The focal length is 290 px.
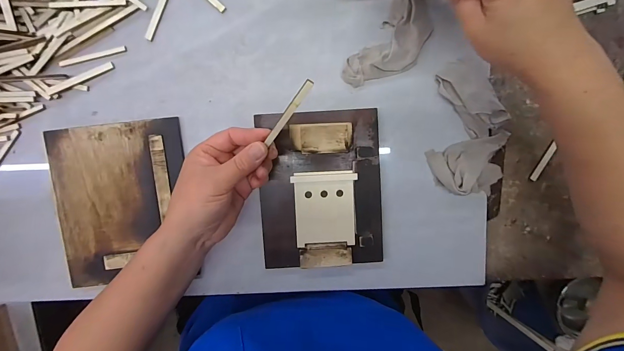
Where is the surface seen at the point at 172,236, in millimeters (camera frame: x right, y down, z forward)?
(-125, 55, 263)

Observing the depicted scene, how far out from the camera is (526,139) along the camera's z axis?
370 millimetres

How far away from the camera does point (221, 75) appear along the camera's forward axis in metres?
0.351

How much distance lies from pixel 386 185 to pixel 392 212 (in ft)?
0.119

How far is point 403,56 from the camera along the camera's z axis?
340 mm

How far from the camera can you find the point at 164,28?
344 mm

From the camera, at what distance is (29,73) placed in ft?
1.109

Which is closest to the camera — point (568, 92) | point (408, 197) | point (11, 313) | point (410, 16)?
point (568, 92)

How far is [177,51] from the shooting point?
0.345 meters

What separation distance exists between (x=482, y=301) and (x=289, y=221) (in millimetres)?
727

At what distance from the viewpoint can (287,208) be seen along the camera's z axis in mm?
355

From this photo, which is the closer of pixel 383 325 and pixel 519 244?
pixel 383 325

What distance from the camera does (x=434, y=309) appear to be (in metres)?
1.141

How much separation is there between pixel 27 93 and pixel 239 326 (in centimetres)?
35.9

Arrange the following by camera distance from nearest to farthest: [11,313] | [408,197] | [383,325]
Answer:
[383,325] < [408,197] < [11,313]

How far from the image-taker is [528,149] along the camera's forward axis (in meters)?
0.375

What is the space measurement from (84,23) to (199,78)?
0.138 meters

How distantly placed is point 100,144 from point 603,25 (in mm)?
640

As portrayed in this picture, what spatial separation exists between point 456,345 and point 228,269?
1.061m

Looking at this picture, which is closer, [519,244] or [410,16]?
[410,16]

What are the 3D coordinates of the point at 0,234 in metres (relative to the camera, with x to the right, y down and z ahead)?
(-0.409, 0.078, 0.387)

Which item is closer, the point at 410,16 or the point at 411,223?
the point at 410,16

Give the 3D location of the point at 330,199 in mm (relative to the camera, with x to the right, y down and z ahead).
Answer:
(22, 28, 355)
